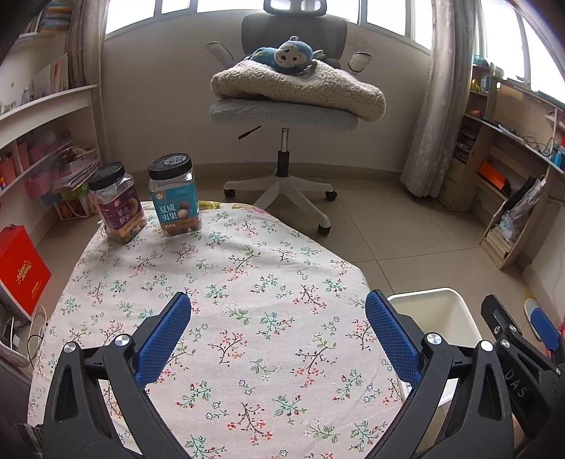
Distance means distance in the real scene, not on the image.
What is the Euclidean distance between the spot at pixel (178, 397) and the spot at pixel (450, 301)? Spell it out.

Five hundred twenty-eight millimetres

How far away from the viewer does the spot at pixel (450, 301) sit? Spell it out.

Three hundred forty-seven millimetres

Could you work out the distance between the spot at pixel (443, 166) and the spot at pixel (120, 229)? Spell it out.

One thousand six hundred sixty-six millimetres

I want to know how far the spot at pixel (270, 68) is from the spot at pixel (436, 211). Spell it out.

One thousand two hundred eighty-nine millimetres

